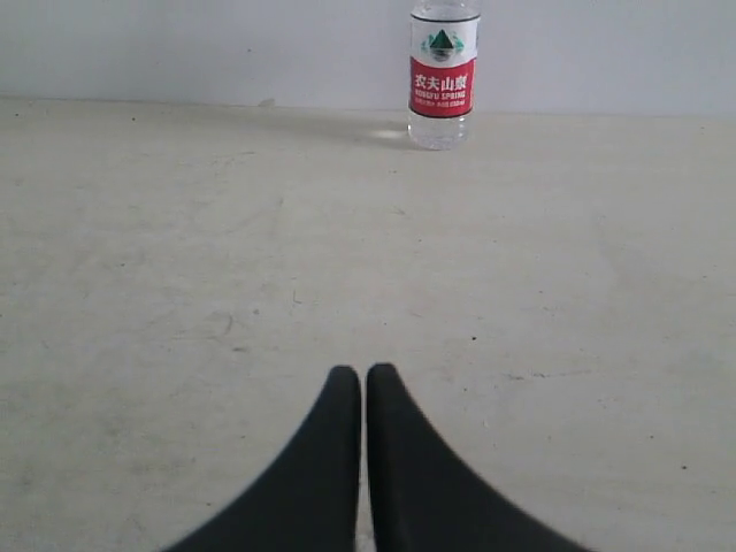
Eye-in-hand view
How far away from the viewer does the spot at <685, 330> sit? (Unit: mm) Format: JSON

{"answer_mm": 366}

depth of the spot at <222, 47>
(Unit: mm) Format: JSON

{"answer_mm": 650}

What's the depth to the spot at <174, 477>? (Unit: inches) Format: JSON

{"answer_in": 11.6}

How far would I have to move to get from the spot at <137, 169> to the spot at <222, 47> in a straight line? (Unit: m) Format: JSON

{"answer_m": 0.184}

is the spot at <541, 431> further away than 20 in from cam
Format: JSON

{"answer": false}

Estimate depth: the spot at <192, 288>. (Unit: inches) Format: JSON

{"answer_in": 16.3}

